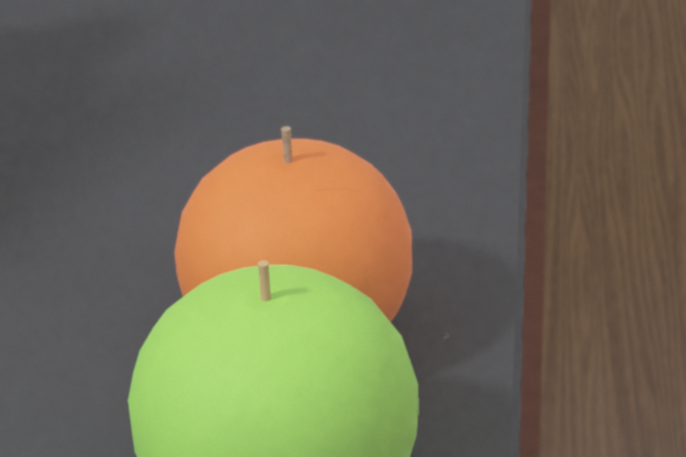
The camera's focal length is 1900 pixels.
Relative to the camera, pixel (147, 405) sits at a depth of 45.0 centimetres.
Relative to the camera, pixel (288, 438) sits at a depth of 43.5 centimetres.
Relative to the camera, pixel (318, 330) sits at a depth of 44.4 centimetres.
